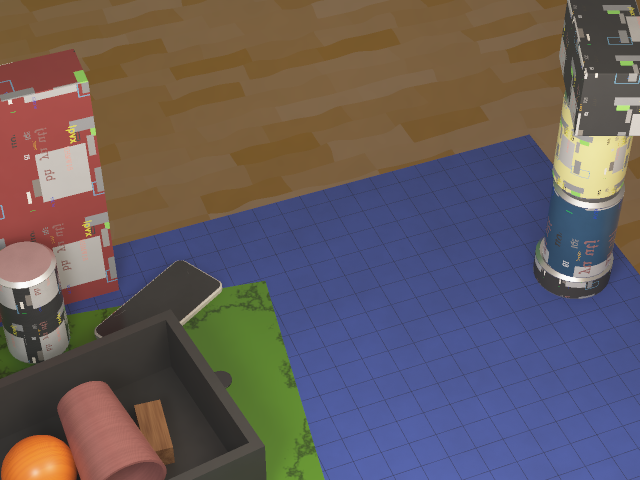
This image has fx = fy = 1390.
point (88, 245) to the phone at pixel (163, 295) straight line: 0.10m.
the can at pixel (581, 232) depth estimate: 1.45m.
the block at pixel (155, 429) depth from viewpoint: 1.36m.
